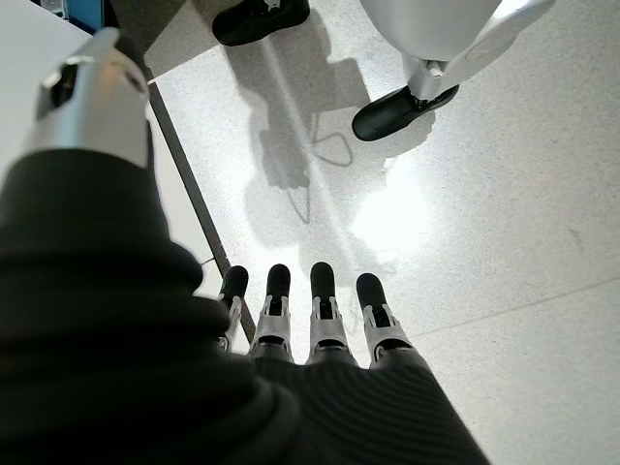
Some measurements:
Determine whether point (547, 153) is located at a distance greater than 100 cm from the camera. (Y/N) N
Determine whether point (546, 304) is located at a distance greater than 90 cm from the camera. (Y/N) N
Determine whether point (243, 94) is located at a distance greater than 79 cm from the camera. (Y/N) N
Determine whether point (325, 257) is located at a distance greater than 80 cm from the camera. (Y/N) N
